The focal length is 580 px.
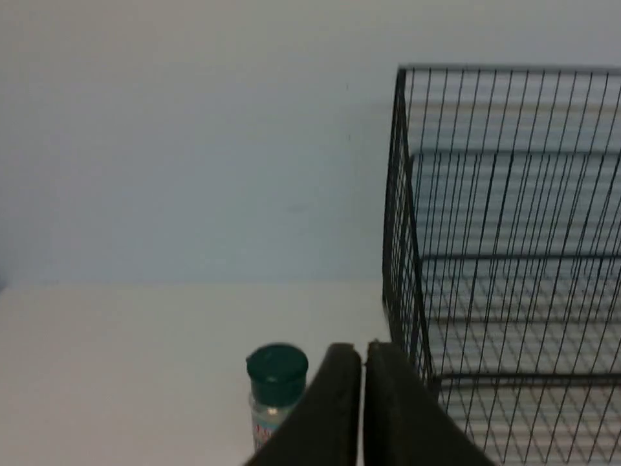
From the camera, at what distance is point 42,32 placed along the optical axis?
488 millimetres

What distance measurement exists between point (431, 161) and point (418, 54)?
95 mm

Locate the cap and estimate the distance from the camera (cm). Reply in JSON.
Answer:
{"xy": [277, 369], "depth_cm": 33.3}

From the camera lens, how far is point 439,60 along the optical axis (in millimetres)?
494

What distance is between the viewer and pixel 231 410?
0.431m

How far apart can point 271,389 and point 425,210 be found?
0.278 metres

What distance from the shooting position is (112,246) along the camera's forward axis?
57.4 cm

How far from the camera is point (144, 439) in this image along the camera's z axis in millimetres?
408

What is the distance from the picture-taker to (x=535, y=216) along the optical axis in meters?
0.551

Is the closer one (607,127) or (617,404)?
(617,404)

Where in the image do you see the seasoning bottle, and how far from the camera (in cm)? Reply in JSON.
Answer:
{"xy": [273, 397], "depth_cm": 33.0}

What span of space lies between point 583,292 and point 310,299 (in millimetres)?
274

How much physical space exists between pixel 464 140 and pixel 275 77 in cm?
17.7

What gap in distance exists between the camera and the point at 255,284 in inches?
23.21

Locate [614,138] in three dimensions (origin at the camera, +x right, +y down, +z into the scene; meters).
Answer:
(0.277, -0.086, 0.518)

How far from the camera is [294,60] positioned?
0.495m

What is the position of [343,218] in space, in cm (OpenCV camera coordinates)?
(3.2, -1.4, 56.5)

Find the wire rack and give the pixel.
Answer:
[583, 259]

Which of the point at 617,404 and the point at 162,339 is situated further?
the point at 162,339
